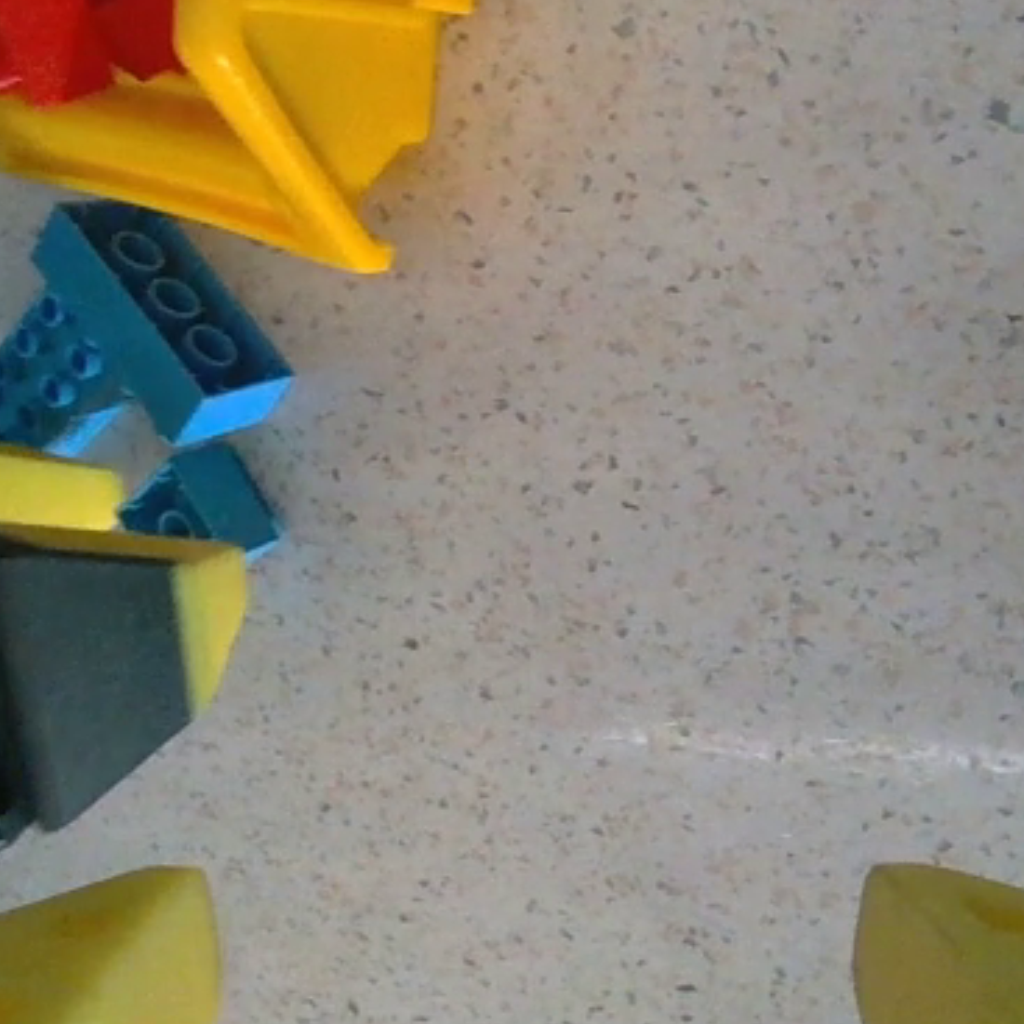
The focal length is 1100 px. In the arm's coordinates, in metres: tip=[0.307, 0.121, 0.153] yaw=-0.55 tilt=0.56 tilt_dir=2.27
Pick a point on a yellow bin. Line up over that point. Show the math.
Yellow bin: pixel (277, 43)
Going straight down, the gripper lands at: (905, 506)
Error right in the picture ≈ -0.095 m
Error up in the picture ≈ 0.085 m
Picture right, in the arm's axes = (cos(yaw), sin(yaw)) = (cos(-0.55), sin(-0.55)) = (0.853, -0.523)
Picture up, in the arm's axes = (-sin(yaw), cos(yaw)) = (0.523, 0.853)
Move = error right * picture right + error up * picture up = -0.095 * (0.853, -0.523) + 0.085 * (0.523, 0.853) = (-0.037, 0.122) m
Target = tip + move = (0.307, 0.121) + (-0.037, 0.122) = (0.270, 0.243) m
Length of the move = sqrt((-0.037)^2 + 0.122^2) = 0.127 m
Already lined up (within 0.02 m)? 0.127 >= 0.02, so no
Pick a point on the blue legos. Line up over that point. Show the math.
Blue legos: pixel (168, 325)
Going straight down, the gripper lands at: (905, 506)
Error right in the picture ≈ -0.171 m
Error up in the picture ≈ 0.029 m
Picture right, in the arm's axes = (cos(yaw), sin(yaw)) = (cos(-0.55), sin(-0.55)) = (0.853, -0.523)
Picture up, in the arm's axes = (-sin(yaw), cos(yaw)) = (0.523, 0.853)
Move = error right * picture right + error up * picture up = -0.171 * (0.853, -0.523) + 0.029 * (0.523, 0.853) = (-0.131, 0.114) m
Target = tip + move = (0.307, 0.121) + (-0.131, 0.114) = (0.176, 0.235) m
Length of the move = sqrt((-0.131)^2 + 0.114^2) = 0.174 m
Already lined up (within 0.02 m)? 0.174 >= 0.02, so no
